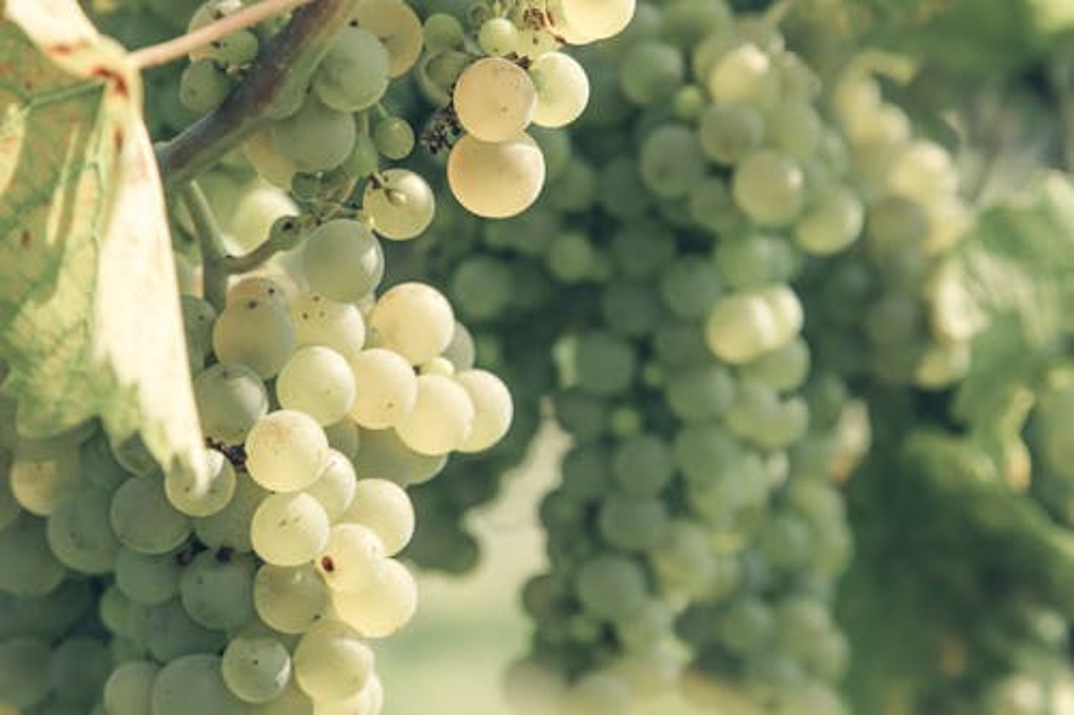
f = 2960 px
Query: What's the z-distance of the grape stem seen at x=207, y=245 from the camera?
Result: 45.6 centimetres
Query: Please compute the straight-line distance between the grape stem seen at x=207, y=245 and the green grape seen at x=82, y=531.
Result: 4.8 centimetres
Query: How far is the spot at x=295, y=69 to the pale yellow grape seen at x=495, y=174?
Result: 3.5 centimetres
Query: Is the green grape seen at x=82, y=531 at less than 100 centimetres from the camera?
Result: Yes
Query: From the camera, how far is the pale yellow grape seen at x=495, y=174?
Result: 44.1 centimetres
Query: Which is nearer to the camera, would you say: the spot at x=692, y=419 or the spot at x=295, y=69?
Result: The spot at x=295, y=69
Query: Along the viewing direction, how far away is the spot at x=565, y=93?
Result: 44.6 centimetres
